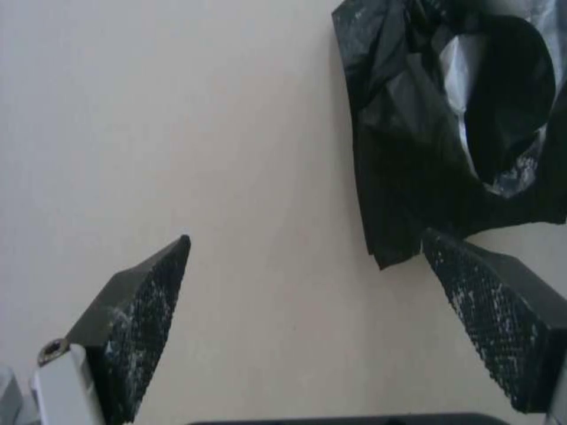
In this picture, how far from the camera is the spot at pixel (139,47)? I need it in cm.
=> 41.6
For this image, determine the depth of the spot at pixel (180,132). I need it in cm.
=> 43.6
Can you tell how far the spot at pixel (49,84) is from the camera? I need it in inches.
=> 16.7
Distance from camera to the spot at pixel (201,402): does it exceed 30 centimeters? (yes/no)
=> Yes
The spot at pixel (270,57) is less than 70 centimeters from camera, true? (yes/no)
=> Yes
